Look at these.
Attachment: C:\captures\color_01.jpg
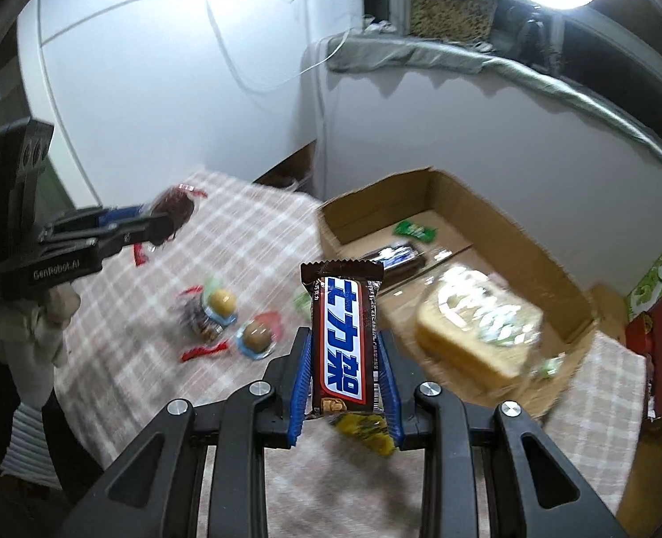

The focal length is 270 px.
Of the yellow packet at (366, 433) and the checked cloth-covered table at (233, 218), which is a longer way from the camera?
The checked cloth-covered table

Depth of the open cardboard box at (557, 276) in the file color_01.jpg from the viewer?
~197 mm

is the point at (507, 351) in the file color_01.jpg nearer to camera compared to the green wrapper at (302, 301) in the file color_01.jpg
Yes

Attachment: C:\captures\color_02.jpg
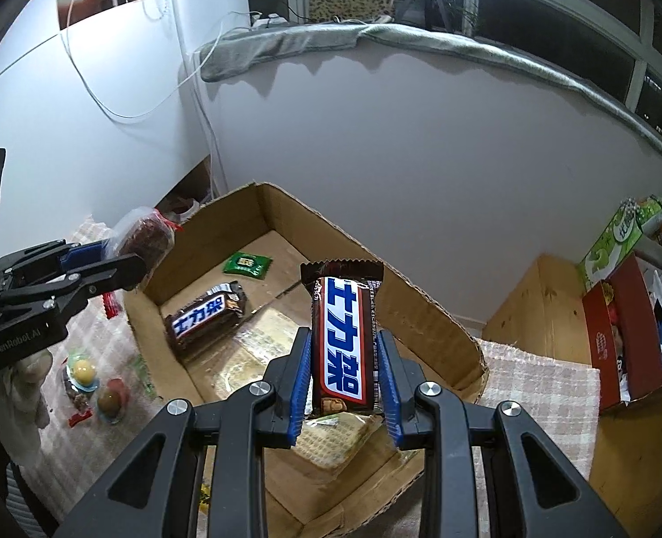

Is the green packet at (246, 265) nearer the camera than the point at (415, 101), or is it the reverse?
The green packet at (246, 265)

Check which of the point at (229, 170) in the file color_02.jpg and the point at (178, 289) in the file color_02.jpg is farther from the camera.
The point at (229, 170) in the file color_02.jpg

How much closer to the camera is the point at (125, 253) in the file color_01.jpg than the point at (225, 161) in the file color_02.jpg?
380 mm

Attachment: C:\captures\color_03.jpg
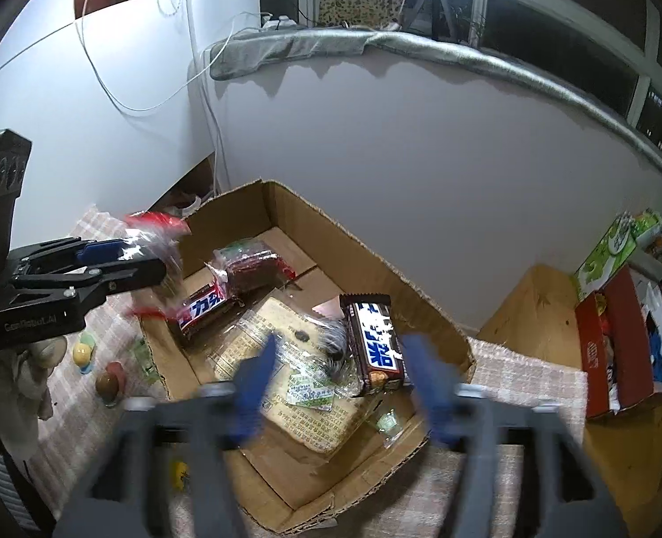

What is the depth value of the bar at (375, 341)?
~161 mm

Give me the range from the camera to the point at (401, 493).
~144 mm

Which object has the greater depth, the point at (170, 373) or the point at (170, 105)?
The point at (170, 105)

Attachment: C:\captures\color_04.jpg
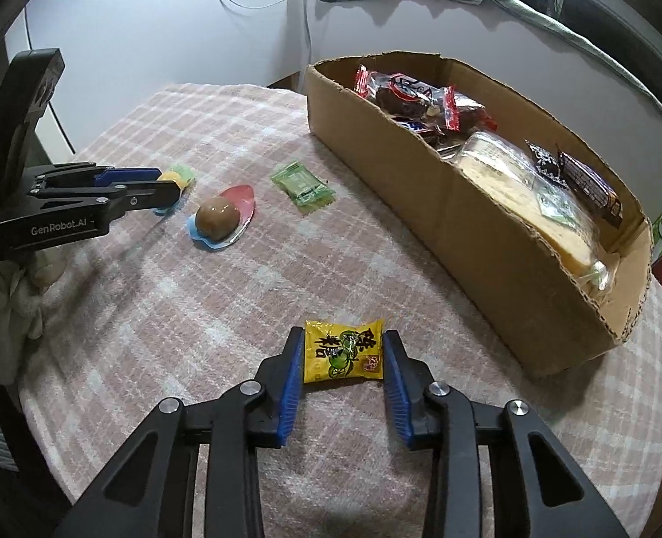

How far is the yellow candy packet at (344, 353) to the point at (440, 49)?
~640 mm

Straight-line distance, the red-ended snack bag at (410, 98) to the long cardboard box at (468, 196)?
~116 mm

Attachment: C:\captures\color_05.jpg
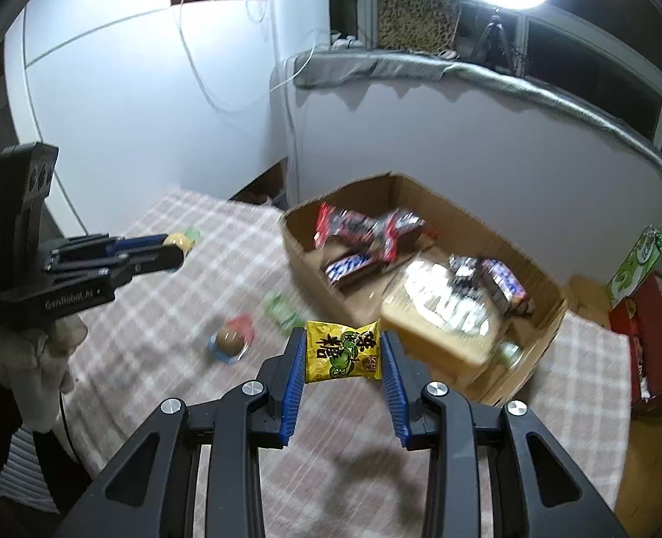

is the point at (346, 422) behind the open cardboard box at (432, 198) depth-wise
No

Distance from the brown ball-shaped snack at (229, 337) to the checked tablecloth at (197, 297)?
~85 mm

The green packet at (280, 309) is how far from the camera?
~269 mm

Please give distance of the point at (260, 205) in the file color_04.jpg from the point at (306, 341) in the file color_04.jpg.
~98 mm

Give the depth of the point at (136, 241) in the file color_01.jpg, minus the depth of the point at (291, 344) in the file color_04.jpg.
44 mm

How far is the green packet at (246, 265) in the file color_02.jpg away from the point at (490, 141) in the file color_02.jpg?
~489 mm

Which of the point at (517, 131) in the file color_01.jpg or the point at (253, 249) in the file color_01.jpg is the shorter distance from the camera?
The point at (253, 249) in the file color_01.jpg

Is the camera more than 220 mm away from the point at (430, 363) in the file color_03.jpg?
No

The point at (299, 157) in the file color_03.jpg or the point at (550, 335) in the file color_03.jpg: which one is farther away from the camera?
The point at (299, 157) in the file color_03.jpg

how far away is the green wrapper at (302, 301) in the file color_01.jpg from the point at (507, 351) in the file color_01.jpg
~193 mm

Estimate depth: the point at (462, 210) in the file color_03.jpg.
~570 mm

